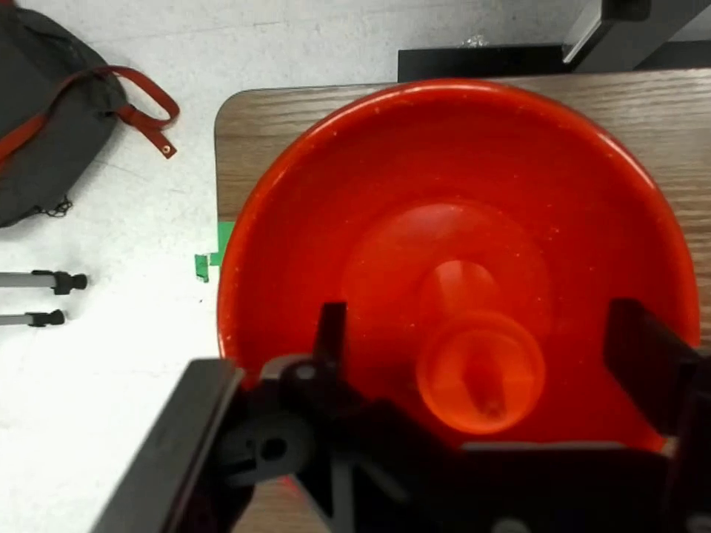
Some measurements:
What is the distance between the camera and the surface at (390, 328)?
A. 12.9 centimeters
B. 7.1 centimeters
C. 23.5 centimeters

C.

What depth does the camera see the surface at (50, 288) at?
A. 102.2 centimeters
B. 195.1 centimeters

A.

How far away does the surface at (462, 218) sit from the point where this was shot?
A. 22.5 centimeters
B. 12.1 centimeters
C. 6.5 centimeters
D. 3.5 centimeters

A.

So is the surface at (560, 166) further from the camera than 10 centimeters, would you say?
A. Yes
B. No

A.

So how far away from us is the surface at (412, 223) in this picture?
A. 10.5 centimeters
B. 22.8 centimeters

B.

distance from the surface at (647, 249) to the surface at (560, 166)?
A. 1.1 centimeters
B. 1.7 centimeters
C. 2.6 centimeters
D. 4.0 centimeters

D.

